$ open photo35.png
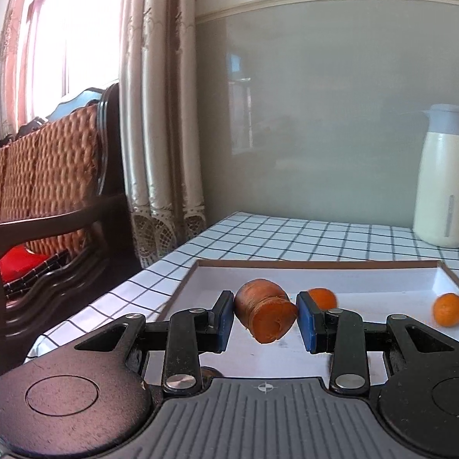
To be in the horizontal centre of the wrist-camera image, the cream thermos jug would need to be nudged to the left.
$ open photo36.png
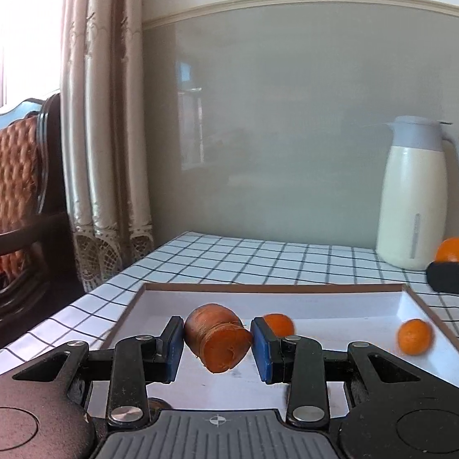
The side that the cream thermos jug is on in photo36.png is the right.
